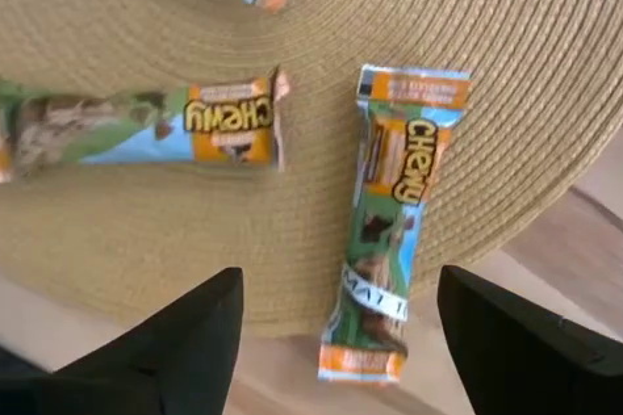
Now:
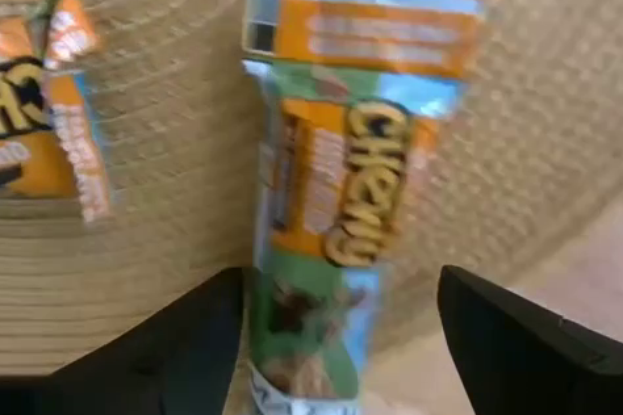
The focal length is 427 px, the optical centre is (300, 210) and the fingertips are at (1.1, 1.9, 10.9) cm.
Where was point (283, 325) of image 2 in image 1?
[368, 237]
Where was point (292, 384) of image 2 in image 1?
[371, 276]
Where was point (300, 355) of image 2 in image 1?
[376, 257]
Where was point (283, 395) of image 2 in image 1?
[365, 283]
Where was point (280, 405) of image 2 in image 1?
[364, 289]
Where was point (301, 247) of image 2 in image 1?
[381, 192]
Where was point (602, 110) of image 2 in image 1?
[546, 133]
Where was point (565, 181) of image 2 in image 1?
[529, 173]
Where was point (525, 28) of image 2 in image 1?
[498, 88]
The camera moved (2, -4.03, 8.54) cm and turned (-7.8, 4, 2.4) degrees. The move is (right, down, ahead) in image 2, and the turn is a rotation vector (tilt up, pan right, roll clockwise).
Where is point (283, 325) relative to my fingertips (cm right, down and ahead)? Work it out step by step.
Match in image 1: (368, 237)
Lens distortion: small
Corrected for the turn = (368, 237) rotated by (7.8, -4, -2.4) degrees = (338, 177)
Disparity in y = 177 - 325 = -148 px
Pixels from centre = 177 - 210 = -33 px
Depth = (focal length * move down - pixels from centre * move ahead) / disparity = (427 * (-4.03) - (-33) * 8.54) / (-148) = (-1720.81 - (-281.82)) / (-148) = -1438.99 / (-148) = 9.7 cm
Right of the camera = (x - centre x) * depth / focal length = (283 - 300) * 9.7 / 427 = -0.4 cm
Down from the camera = (y - centre y) * depth / focal length = (325 - 210) * 9.7 / 427 = 2.6 cm
Offset = (right, down, depth) - fingertips = (-0.4, 2.6, 9.7) - (1.1, 1.9, 10.9) = (-1.5, 0.7, -1.2) cm
Would the fingertips close on that exact spot? yes
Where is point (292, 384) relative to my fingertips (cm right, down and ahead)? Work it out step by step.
Match in image 1: (371, 276)
Lens distortion: small
Corrected for the turn = (371, 276) rotated by (7.8, -4, -2.4) degrees = (341, 215)
Disparity in y = 215 - 384 = -169 px
Pixels from centre = 215 - 210 = 5 px
Depth = (focal length * move down - pixels from centre * move ahead) / disparity = (427 * (-4.03) - 5 * 8.54) / (-169) = (-1720.81 - 42.7) / (-169) = -1763.51 / (-169) = 10.4 cm
Right of the camera = (x - centre x) * depth / focal length = (292 - 300) * 10.4 / 427 = -0.2 cm
Down from the camera = (y - centre y) * depth / focal length = (384 - 210) * 10.4 / 427 = 4.2 cm
Offset = (right, down, depth) - fingertips = (-0.2, 4.2, 10.4) - (1.1, 1.9, 10.9) = (-1.3, 2.3, -0.5) cm
Would the fingertips close on that exact spot? no
